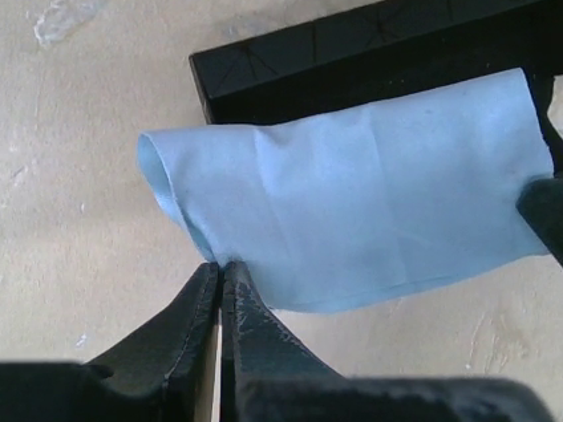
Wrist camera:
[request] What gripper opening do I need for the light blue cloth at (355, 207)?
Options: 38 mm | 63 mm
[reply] 63 mm
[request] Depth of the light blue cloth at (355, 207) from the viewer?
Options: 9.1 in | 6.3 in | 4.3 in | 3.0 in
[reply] 6.3 in
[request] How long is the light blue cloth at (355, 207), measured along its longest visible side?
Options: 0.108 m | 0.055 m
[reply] 0.108 m
